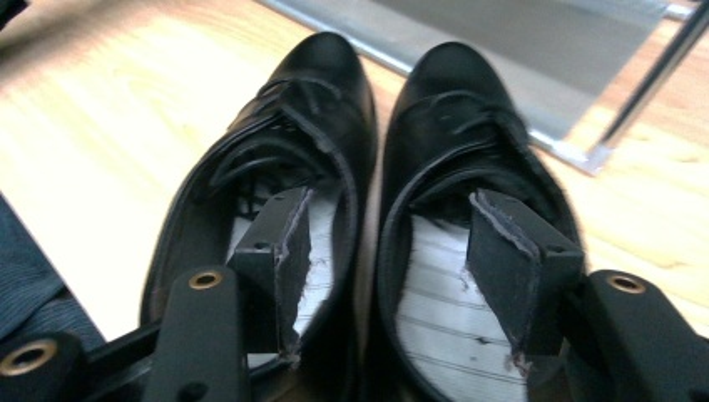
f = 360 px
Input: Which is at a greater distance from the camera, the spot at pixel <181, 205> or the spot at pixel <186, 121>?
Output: The spot at pixel <186, 121>.
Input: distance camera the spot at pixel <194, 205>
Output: 140 millimetres.
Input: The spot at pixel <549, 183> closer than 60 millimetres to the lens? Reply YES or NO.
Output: NO.
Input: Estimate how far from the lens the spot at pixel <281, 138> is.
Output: 149 millimetres.
